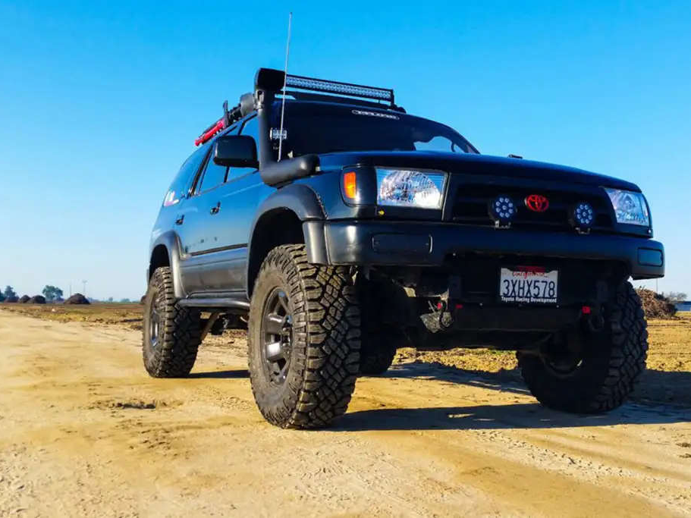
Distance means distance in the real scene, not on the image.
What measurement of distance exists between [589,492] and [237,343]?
8844mm

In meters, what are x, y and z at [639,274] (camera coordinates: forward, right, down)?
(4.02, 1.70, 0.09)

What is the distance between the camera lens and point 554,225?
3746mm

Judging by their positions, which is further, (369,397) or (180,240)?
(180,240)

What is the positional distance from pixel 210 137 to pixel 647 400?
15.3 ft

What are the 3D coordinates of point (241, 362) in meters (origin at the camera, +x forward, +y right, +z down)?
(7.95, -1.22, 1.21)

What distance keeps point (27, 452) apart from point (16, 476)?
17.5 inches

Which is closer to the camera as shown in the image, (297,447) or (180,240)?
(297,447)

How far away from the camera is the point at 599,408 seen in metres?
4.33

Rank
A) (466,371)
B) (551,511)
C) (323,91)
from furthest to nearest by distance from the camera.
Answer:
(466,371)
(323,91)
(551,511)

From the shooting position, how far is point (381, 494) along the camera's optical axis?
8.11ft

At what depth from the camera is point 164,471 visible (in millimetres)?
2738

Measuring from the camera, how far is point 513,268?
145 inches

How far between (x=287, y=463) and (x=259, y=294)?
140cm

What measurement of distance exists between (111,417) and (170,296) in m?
2.44

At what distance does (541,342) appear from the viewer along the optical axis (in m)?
4.41

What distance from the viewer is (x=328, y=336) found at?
11.3 feet

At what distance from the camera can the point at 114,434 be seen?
3468 mm

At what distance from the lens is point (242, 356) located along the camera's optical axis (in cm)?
869

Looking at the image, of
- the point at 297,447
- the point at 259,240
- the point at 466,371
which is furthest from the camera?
the point at 466,371

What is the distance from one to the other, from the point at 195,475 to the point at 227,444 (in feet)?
1.88

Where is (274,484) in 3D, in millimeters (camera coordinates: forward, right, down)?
(2579, -269, 857)
